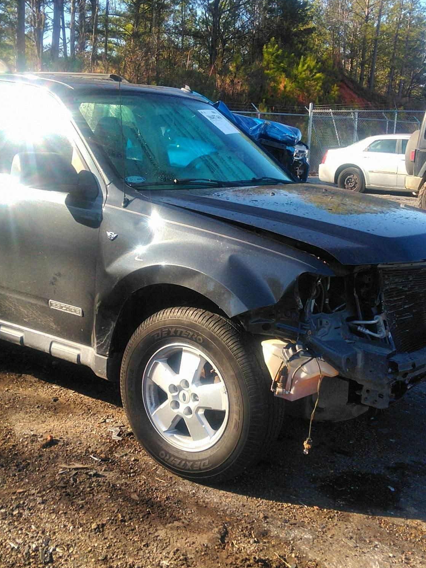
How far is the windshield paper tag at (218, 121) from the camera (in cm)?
477.3
